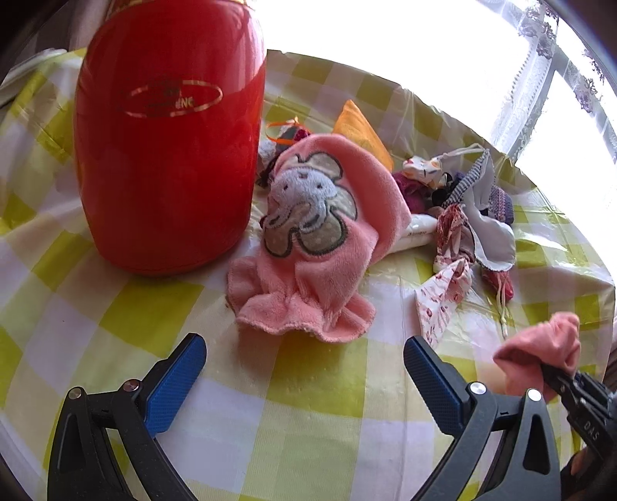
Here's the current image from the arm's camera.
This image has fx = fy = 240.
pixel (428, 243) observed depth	23.7 cm
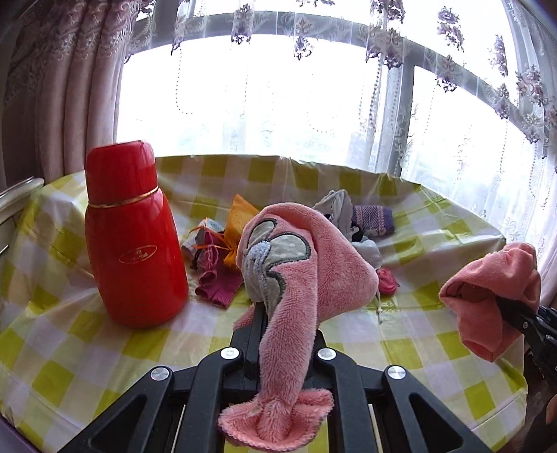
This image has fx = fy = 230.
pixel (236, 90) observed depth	49.3 cm
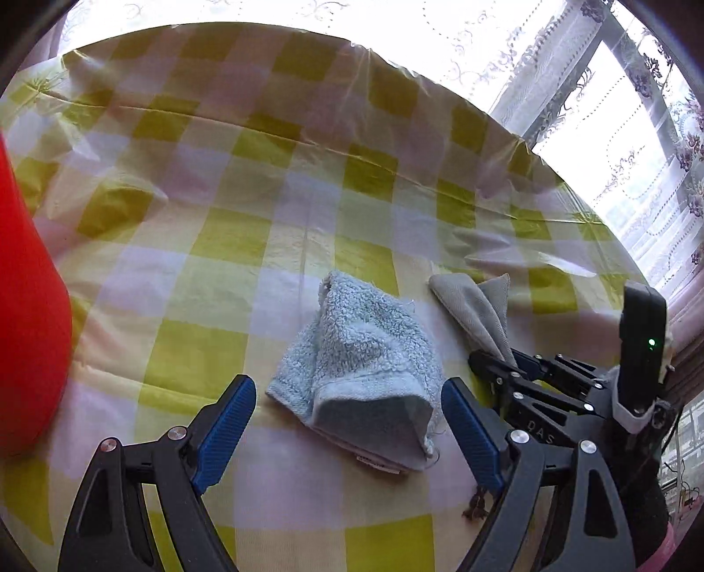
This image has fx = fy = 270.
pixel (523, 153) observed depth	28.6 cm
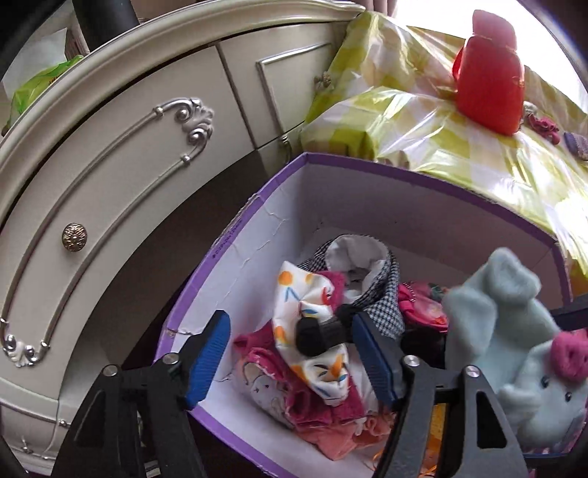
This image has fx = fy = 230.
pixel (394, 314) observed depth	16.2 cm
